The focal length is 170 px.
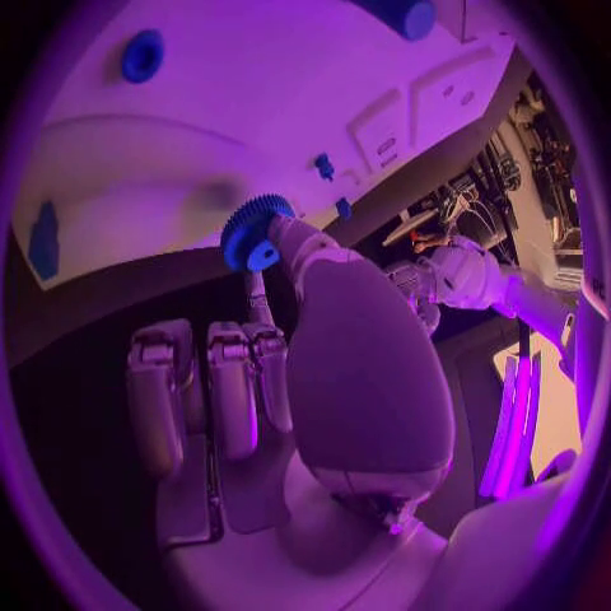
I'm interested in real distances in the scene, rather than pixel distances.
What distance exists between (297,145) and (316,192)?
8.5 cm

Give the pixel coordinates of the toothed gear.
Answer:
(260, 232)

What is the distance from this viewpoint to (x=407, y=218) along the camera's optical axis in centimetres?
129.7

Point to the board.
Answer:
(229, 115)

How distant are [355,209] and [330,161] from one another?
192 millimetres

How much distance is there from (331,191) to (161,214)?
0.195m

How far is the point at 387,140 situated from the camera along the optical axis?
13.6 cm

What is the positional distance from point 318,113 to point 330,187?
110mm

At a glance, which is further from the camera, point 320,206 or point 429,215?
point 429,215

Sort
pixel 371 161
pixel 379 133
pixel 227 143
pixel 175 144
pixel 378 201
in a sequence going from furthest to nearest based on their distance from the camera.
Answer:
pixel 378 201 > pixel 371 161 > pixel 379 133 > pixel 227 143 > pixel 175 144

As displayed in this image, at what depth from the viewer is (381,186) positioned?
262 millimetres

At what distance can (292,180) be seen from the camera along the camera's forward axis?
0.497ft

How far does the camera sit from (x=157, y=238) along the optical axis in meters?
0.110

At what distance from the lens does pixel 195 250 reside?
0.575 ft

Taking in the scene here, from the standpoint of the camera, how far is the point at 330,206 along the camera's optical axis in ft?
0.820

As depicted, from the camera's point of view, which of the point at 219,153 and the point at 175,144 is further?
the point at 219,153

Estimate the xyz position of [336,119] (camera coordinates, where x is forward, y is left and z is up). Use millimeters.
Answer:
(101, -27, 115)

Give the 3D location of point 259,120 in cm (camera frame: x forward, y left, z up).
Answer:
(7.8, 2.5, 8.9)

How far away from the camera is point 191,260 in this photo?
188 mm
